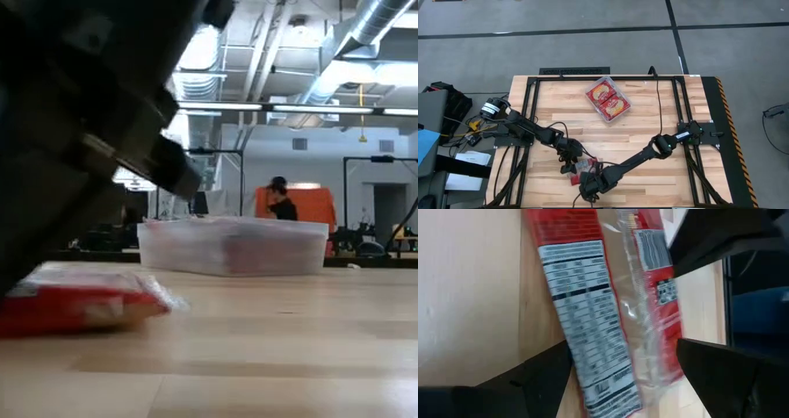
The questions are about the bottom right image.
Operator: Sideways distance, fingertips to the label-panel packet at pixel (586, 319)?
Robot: 19mm left.
